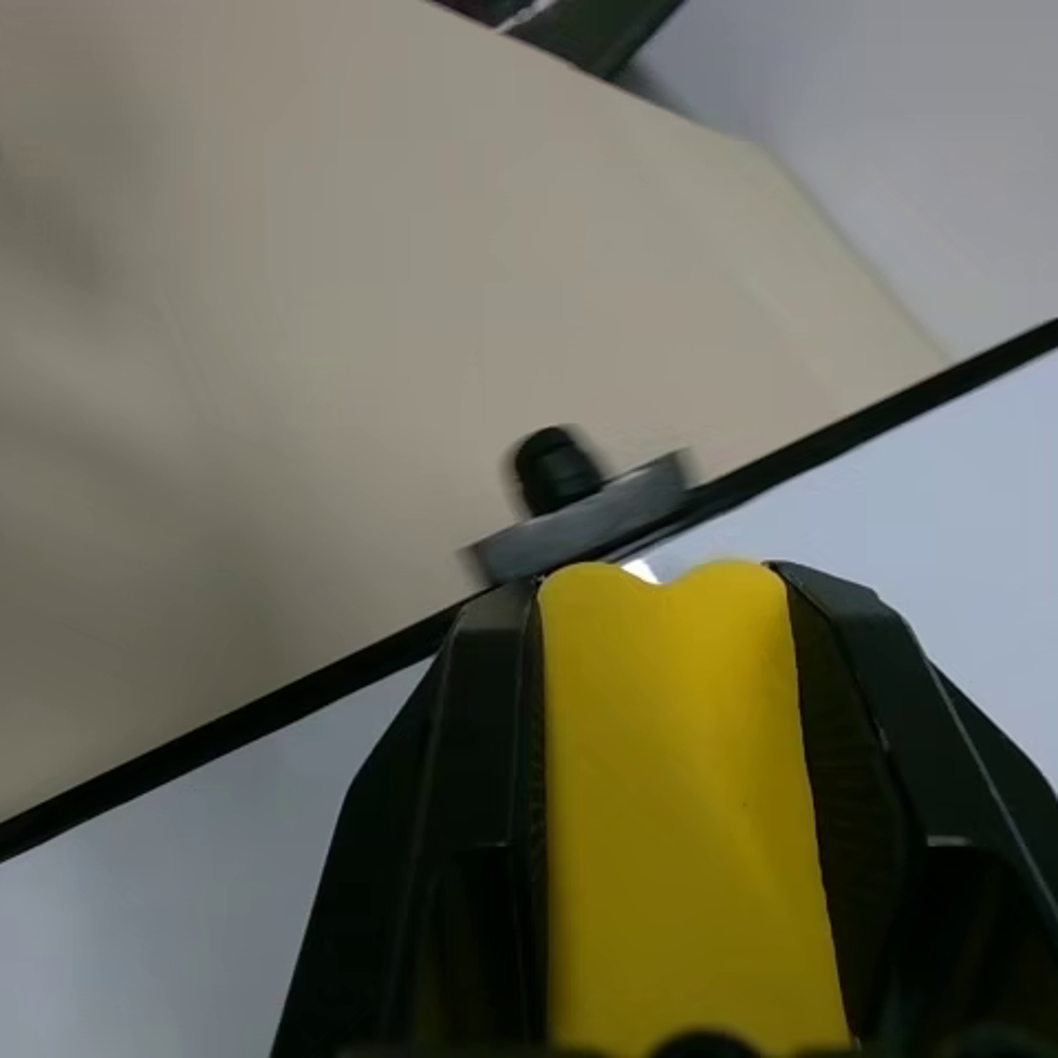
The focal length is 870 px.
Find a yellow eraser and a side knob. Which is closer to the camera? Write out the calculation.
Yellow eraser: at (684, 818), depth ≈ 8.1 cm
Side knob: at (556, 461), depth ≈ 13.1 cm
Depths: 8.1 < 13.1
Closer to the camera: yellow eraser
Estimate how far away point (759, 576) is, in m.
0.099
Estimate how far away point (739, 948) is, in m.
0.075
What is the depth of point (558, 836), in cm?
7.7
